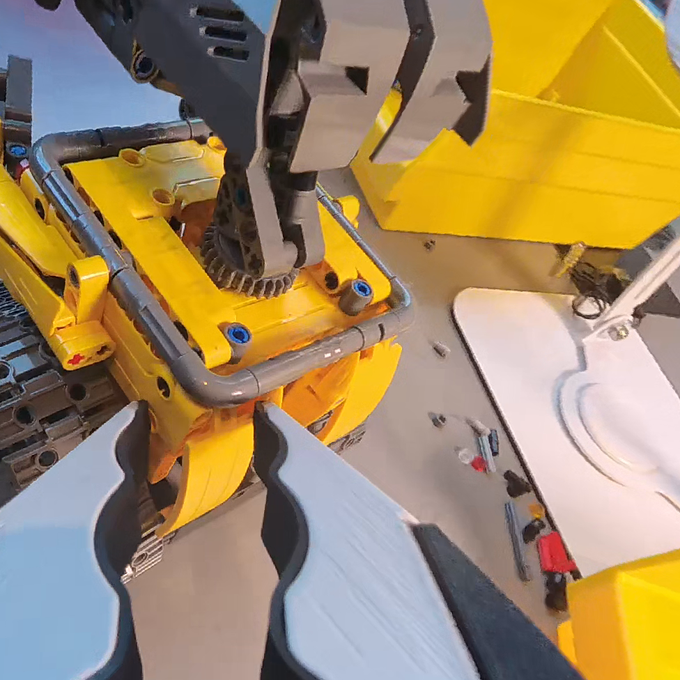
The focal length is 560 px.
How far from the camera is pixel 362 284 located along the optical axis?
170 mm

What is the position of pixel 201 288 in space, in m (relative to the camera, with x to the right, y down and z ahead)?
(-0.037, -0.013, 0.148)

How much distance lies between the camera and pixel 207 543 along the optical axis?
220 mm

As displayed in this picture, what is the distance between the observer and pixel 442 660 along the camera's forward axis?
0.069 metres

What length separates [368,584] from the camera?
8.0 cm

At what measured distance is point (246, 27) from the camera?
10.4cm

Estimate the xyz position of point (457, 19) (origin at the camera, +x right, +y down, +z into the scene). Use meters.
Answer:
(0.020, -0.060, 0.135)

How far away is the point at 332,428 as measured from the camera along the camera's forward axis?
18.9cm

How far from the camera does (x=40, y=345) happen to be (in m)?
0.157

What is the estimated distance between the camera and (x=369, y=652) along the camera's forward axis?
0.224 feet

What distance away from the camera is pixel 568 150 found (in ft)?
1.382
